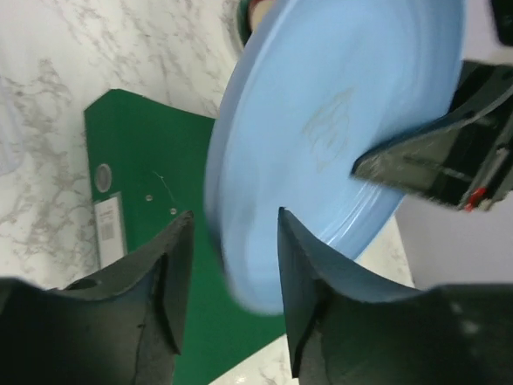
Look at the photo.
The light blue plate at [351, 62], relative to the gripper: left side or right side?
Right.
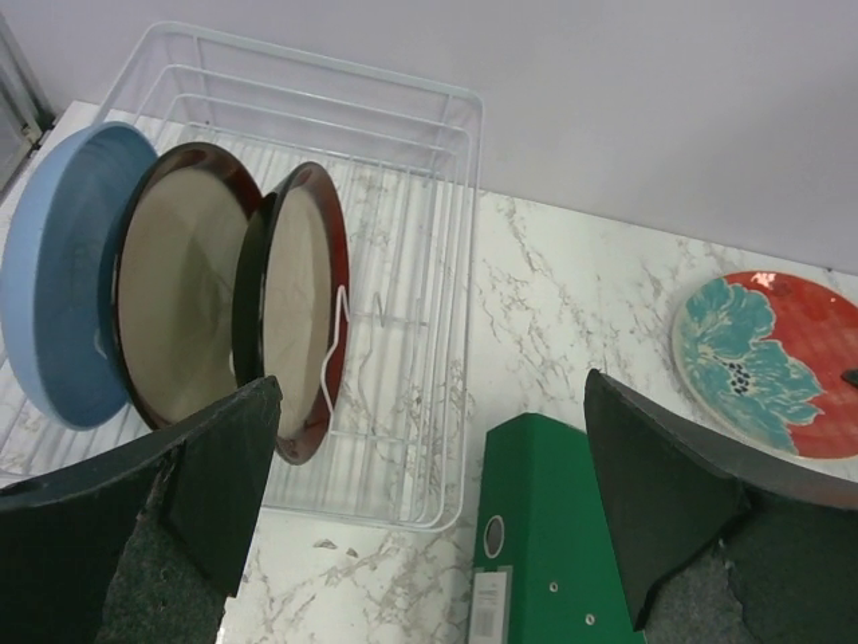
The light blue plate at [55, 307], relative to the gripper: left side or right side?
Left.
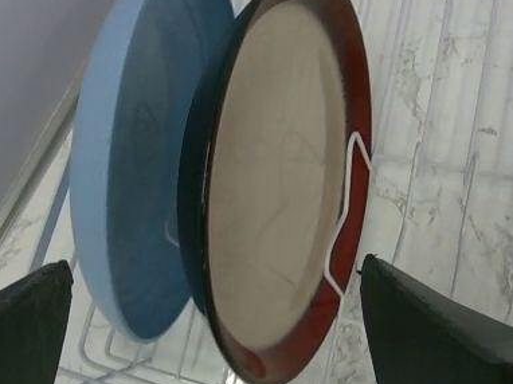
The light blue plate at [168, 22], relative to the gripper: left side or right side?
Left.
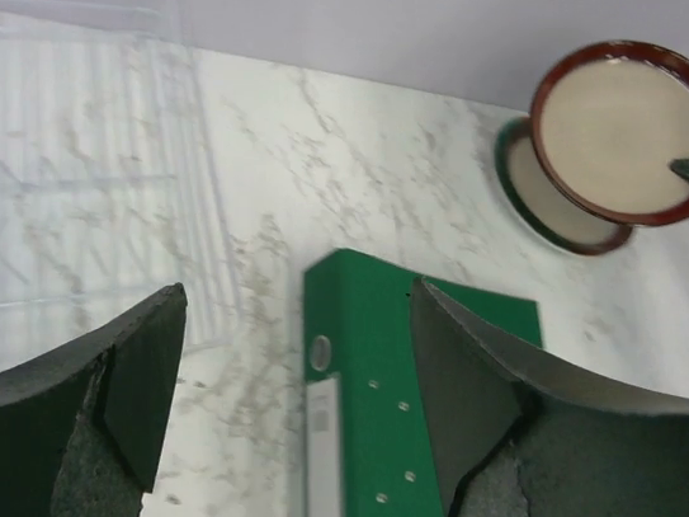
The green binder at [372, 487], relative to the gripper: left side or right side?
Right.
